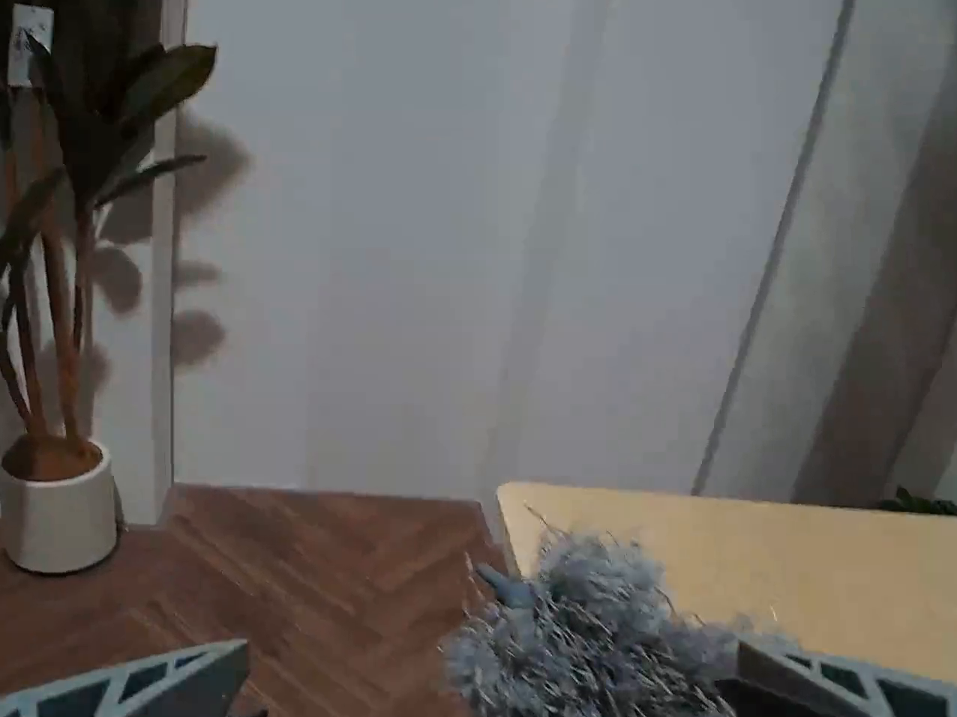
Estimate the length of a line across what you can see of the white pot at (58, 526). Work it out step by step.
Real size ≈ 21.9 cm
Edge pixels: (2, 521), (116, 502)
Size in pixels = √((116 − 2)² + (521 − 502)²) = 116 px
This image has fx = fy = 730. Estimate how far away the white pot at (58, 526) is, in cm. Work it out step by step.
Depth = focal length × real size / size in pixels = 730 × 21.9 / 116 = 137.8 cm
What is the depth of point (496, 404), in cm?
185.3
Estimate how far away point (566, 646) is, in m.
0.311
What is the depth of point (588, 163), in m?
1.451
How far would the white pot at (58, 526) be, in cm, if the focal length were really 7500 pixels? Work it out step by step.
Depth = focal length × real size / size in pixels = 7500 × 21.9 / 116 = 1415.9 cm
